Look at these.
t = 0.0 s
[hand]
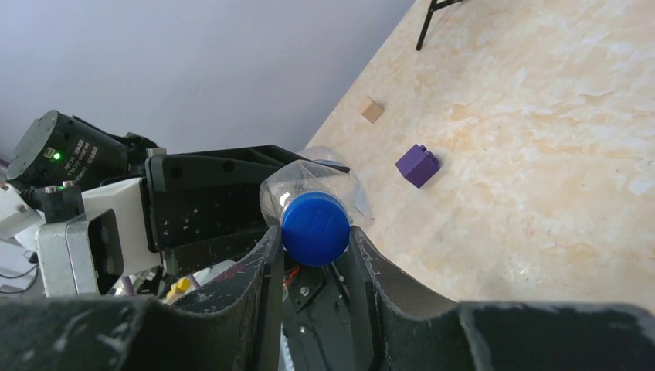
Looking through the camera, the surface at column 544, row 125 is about 34 cm away.
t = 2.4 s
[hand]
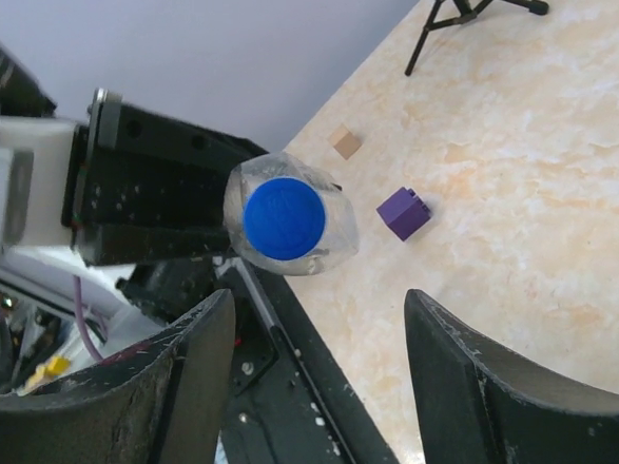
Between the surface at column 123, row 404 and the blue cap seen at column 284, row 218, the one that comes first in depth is the surface at column 123, row 404.
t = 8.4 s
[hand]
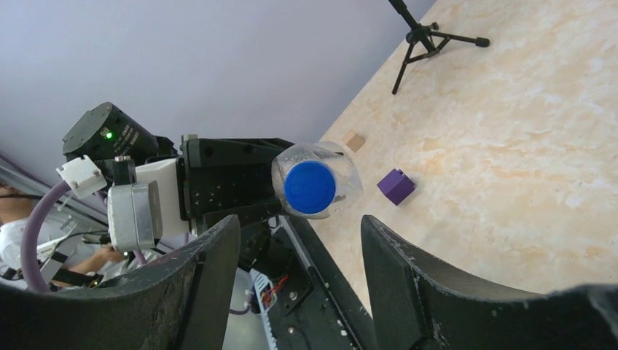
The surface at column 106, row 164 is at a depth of 20 cm.
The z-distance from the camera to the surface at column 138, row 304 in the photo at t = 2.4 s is 48 cm.
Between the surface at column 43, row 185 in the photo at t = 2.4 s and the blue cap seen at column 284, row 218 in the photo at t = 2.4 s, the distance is 12 cm.
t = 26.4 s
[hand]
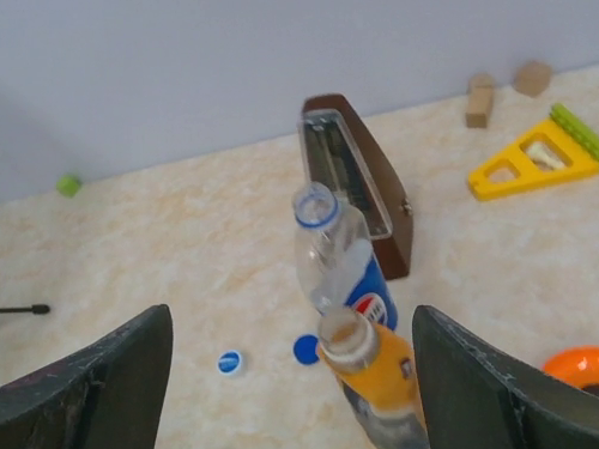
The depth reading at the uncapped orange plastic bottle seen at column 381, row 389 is 30 cm.
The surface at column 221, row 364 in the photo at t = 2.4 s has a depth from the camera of 13 cm.
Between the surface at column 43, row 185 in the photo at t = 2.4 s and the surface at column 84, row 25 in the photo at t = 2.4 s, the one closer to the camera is the surface at column 43, row 185 in the photo at t = 2.4 s.
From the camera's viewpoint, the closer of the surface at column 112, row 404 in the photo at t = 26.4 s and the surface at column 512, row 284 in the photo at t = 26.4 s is the surface at column 112, row 404 in the photo at t = 26.4 s.
